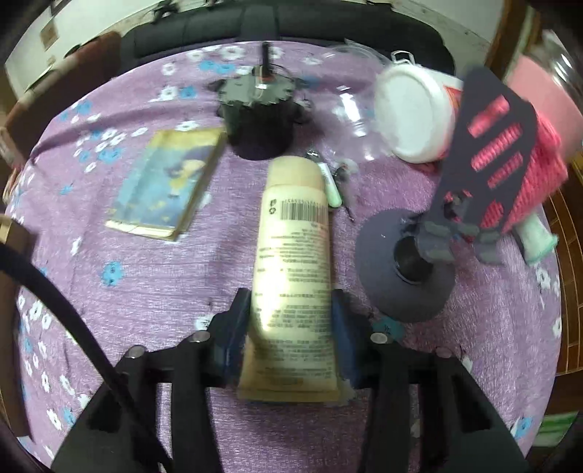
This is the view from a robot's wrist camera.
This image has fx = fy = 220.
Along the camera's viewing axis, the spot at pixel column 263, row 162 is 16.7 cm out.
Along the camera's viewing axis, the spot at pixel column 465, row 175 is 6.5 cm out.
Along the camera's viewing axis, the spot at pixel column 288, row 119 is 14.8 cm out.
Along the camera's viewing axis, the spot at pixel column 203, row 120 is 18.7 cm out.
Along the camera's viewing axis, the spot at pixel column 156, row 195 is 14.6 cm out.
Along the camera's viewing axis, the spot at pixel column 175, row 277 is 12.5 cm out.
